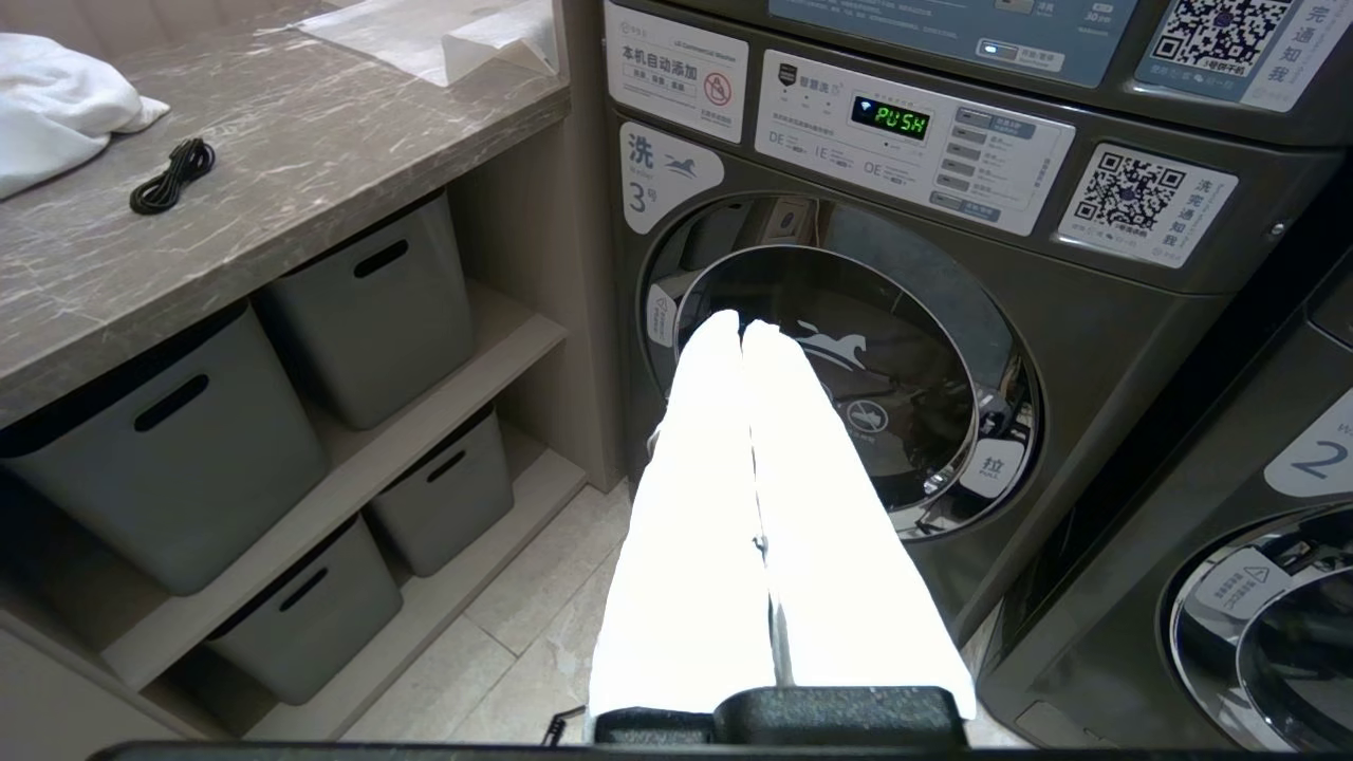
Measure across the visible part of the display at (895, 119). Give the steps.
True size ≈ 6.7 cm
Endpoints: (853, 108), (926, 128)
Size in pixels = √((926 − 853)² + (128 − 108)²) = 76 px
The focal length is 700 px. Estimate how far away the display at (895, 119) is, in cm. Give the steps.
Distance from the camera = focal length × true size ÷ size in pixels = 700 × 6.7 ÷ 76 = 61.7 cm
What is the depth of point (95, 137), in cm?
70.3
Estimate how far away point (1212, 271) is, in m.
0.56
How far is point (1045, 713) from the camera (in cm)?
103.8
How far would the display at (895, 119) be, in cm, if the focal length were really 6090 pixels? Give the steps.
Distance from the camera = focal length × true size ÷ size in pixels = 6090 × 6.7 ÷ 76 = 536.9 cm
